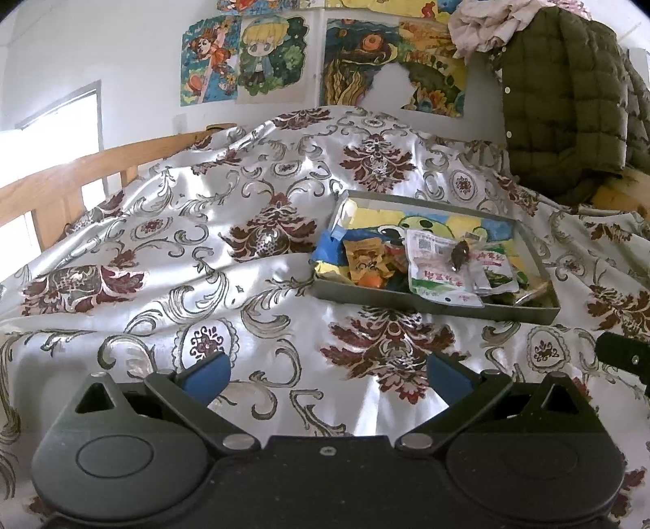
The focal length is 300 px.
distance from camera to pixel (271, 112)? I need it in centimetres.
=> 97.4 cm
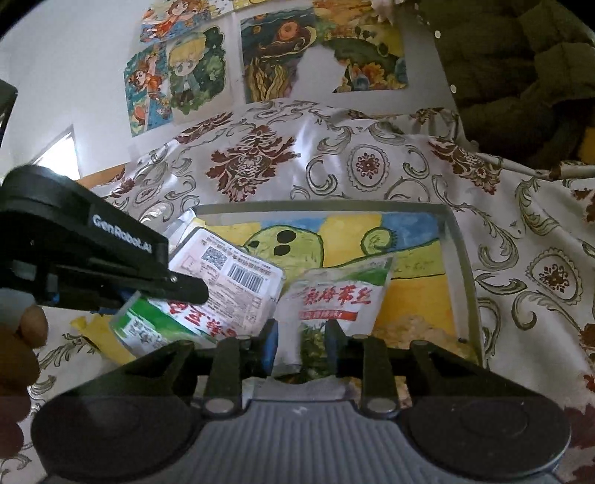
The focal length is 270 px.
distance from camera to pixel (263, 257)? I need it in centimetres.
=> 31.4 cm
